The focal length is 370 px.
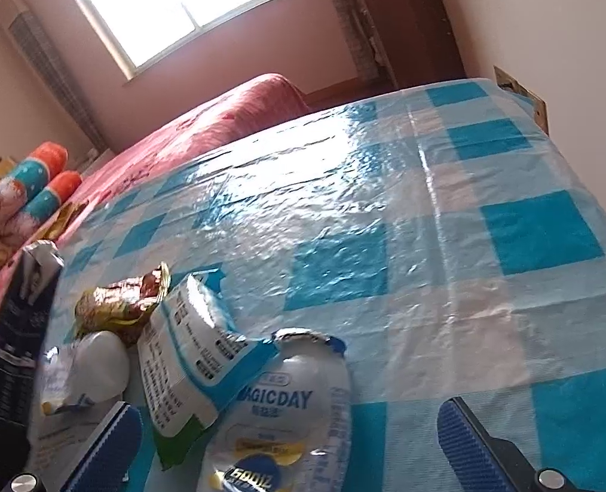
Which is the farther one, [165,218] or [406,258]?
[165,218]

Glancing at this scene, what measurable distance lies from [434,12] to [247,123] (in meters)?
0.900

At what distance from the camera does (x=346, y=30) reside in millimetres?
2177

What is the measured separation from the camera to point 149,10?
7.529 ft

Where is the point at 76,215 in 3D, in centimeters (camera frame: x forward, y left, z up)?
(119.2, 84.3, 14.4)

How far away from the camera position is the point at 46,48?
7.320 feet

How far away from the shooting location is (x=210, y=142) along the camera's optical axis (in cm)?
100.2

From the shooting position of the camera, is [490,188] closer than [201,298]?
No

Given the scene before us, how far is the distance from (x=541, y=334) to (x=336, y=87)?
2.662 meters

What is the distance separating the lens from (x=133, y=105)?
8.935 ft

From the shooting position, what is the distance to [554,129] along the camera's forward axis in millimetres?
659

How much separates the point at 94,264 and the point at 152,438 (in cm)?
27.5

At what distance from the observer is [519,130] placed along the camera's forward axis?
0.772 feet

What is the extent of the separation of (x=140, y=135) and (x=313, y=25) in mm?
1695

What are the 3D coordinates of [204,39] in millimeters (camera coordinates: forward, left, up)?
(2376, 710, 1578)

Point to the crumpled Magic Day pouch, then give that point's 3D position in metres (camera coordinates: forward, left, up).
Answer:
[272,456], at (0.116, 0.011, -0.075)

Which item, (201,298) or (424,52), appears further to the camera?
(424,52)

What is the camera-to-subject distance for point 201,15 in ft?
7.657
